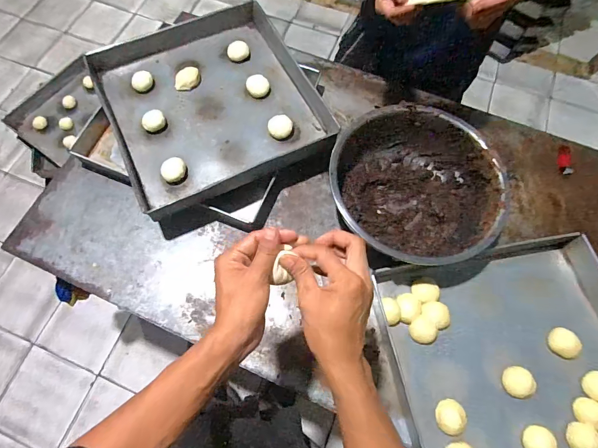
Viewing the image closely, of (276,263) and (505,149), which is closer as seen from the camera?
(276,263)

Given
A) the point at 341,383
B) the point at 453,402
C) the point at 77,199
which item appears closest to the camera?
the point at 341,383

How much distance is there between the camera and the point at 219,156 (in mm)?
759

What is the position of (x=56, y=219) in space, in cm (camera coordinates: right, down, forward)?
(-54.1, -0.9, 71.8)

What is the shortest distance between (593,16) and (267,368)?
2698mm

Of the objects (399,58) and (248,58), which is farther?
(399,58)

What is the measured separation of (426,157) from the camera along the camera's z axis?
0.843 metres

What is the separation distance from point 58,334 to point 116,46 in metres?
1.150

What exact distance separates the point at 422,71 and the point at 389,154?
0.321m

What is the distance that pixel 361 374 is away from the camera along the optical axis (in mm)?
350

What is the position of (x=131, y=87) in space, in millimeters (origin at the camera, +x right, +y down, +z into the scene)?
(-400, -325, 783)

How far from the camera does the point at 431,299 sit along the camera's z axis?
28.79 inches

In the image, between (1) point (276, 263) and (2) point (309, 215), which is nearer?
(1) point (276, 263)

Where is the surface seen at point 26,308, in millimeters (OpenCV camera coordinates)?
(-1159, 358, 1359)

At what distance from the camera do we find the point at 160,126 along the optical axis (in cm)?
75.7

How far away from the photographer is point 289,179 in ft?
2.602

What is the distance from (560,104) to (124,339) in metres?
2.399

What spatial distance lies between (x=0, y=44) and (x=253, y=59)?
1869 millimetres

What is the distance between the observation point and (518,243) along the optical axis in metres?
0.794

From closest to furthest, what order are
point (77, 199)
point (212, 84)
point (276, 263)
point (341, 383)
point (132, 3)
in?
point (341, 383)
point (276, 263)
point (77, 199)
point (212, 84)
point (132, 3)

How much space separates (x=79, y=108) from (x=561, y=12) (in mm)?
2285

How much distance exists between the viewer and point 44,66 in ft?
6.099

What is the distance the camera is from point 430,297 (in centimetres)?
73.3
